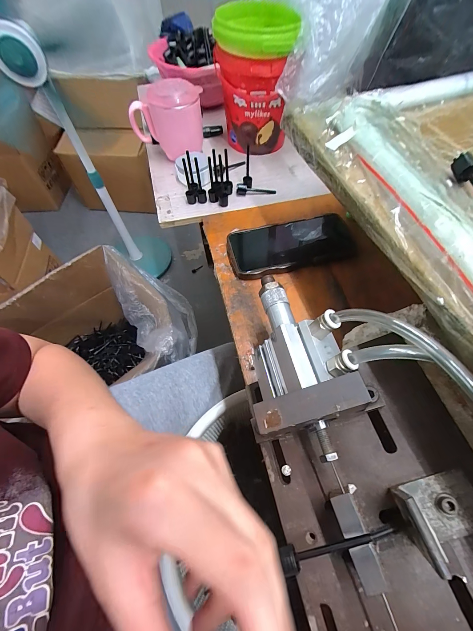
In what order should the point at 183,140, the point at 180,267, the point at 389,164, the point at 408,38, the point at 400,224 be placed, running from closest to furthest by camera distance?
1. the point at 400,224
2. the point at 389,164
3. the point at 408,38
4. the point at 183,140
5. the point at 180,267

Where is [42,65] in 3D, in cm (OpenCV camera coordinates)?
(-43.9, -56.2, 65.9)

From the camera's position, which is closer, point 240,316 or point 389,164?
point 389,164

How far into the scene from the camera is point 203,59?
1.691 ft

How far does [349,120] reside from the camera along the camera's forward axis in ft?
0.79

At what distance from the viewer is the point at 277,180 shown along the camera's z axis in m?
0.46

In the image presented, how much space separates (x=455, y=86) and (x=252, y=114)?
0.886 feet

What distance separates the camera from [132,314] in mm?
735

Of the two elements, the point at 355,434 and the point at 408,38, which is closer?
the point at 355,434

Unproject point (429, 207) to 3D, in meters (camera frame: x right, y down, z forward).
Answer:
(0.128, -0.070, 0.171)

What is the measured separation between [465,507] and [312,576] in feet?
0.37

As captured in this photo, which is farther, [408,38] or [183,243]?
[183,243]

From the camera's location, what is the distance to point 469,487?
6.05 inches

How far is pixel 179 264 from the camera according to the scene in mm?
1334

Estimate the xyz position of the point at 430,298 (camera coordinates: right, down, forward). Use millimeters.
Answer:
(119, -10, 154)

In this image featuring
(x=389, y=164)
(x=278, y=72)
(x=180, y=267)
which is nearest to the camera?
(x=389, y=164)

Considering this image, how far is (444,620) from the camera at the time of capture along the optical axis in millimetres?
136

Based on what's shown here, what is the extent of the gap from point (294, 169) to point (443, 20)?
8.64 inches

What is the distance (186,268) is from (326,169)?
3.686 ft

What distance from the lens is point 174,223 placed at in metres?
0.41

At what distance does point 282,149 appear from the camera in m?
0.49

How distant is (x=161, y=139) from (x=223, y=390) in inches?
19.11

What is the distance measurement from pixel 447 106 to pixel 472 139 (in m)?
0.06
